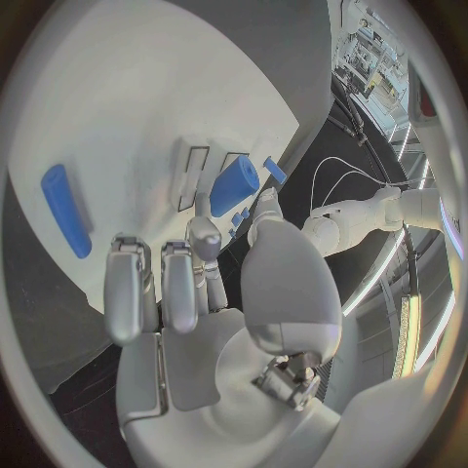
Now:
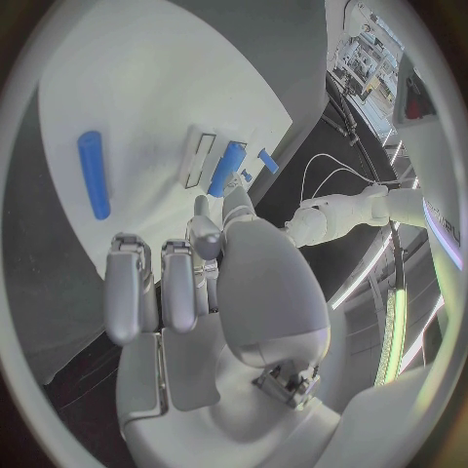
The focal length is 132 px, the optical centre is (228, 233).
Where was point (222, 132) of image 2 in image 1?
[218, 142]
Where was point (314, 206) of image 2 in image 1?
[325, 214]
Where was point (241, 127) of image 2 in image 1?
[242, 135]
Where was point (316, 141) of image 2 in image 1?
[323, 145]
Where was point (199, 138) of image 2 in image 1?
[188, 153]
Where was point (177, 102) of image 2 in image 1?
[155, 113]
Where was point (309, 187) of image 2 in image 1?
[319, 194]
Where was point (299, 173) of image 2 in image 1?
[308, 178]
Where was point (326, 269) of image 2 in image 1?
[337, 277]
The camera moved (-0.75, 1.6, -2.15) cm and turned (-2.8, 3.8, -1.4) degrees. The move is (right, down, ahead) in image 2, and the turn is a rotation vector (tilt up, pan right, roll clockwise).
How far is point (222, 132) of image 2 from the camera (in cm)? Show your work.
In image 1: (218, 142)
Lens distortion: too large to triangulate
Depth by eye: about 13.0 cm
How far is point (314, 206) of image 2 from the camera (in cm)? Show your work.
In image 1: (325, 214)
Lens distortion: too large to triangulate
Depth by eye: about 37.1 cm
